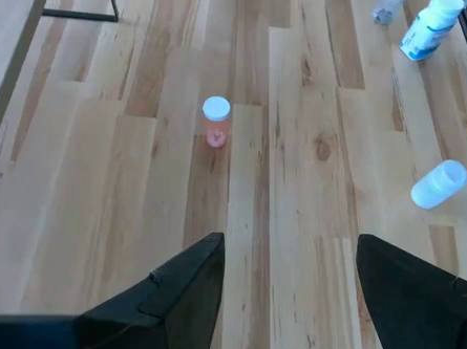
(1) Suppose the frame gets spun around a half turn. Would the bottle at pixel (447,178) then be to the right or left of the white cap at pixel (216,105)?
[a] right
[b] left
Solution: [b]
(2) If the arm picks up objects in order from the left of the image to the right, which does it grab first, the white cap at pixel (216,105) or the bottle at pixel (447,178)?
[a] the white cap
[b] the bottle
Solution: [a]
